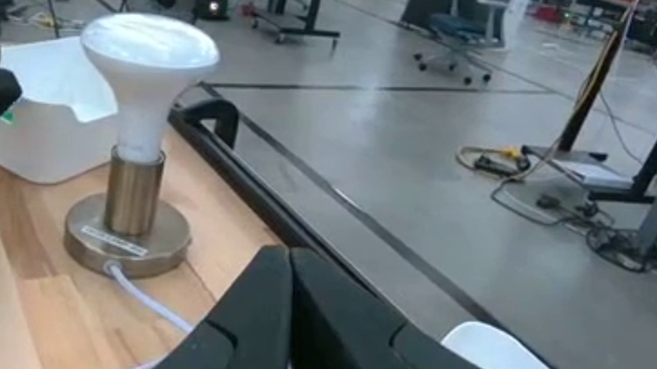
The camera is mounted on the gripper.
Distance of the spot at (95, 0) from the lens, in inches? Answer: 156.3 in.
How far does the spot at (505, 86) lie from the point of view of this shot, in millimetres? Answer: 5191 mm.
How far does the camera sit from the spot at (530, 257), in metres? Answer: 2.635 m.
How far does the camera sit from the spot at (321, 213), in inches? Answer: 96.8 in.
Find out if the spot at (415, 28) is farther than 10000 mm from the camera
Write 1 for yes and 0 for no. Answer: 0
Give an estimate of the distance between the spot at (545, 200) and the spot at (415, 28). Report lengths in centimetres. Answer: 323.0 cm.
